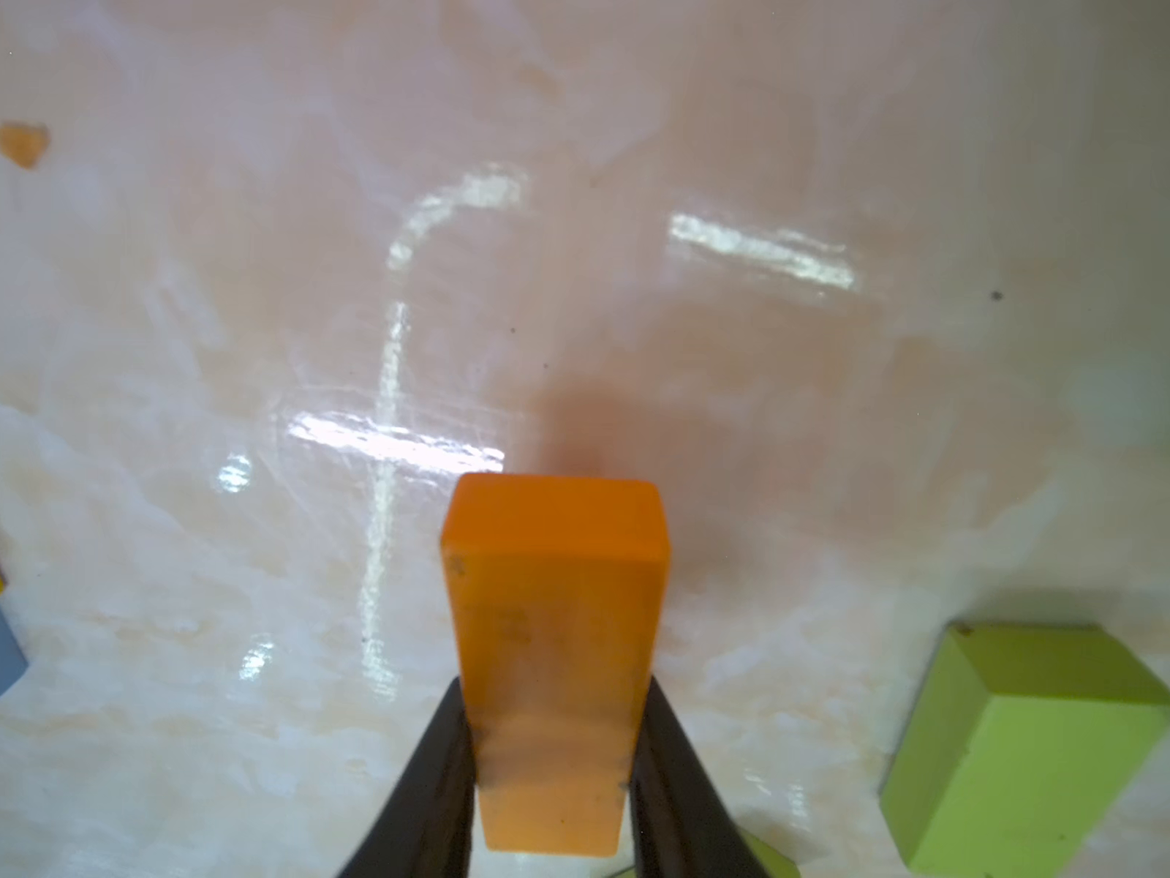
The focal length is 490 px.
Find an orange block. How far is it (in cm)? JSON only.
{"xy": [554, 550], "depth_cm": 5.9}
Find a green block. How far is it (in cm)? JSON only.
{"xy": [1042, 711], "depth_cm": 9.0}
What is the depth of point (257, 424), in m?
0.097
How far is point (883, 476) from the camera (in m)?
0.089
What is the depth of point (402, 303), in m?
0.084
